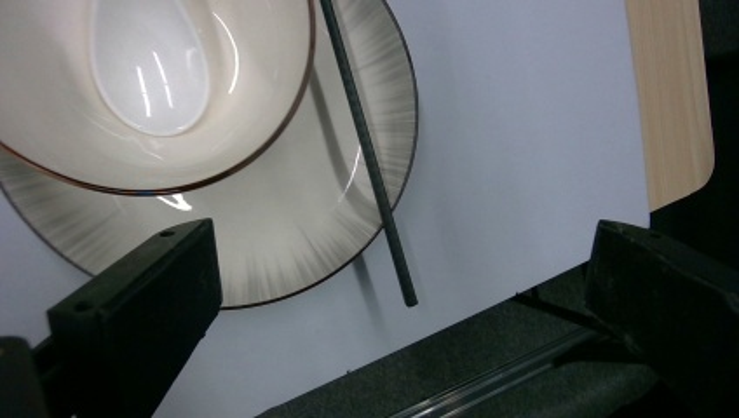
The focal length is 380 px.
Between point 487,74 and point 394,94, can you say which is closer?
point 394,94

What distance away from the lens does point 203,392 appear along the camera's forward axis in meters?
0.210

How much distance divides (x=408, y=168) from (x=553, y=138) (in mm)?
116

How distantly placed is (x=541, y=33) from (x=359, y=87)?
127 millimetres

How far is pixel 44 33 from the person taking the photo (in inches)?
5.68

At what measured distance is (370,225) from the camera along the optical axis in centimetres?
19.6

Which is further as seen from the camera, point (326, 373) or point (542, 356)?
point (542, 356)

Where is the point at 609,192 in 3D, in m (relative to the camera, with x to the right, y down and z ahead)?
(0.167, -0.011, 0.262)

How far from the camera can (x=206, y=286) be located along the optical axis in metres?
0.085

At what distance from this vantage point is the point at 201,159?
0.165m

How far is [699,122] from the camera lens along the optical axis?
0.294m

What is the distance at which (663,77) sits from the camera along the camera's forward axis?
0.896ft

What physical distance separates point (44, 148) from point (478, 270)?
0.728 feet

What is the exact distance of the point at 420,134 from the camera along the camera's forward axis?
221mm

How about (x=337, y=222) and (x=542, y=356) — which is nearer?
(x=337, y=222)

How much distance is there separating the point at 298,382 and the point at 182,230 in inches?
6.74

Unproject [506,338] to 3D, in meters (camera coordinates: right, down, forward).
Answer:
(0.365, 0.346, 1.002)

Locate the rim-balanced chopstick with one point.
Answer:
(370, 157)
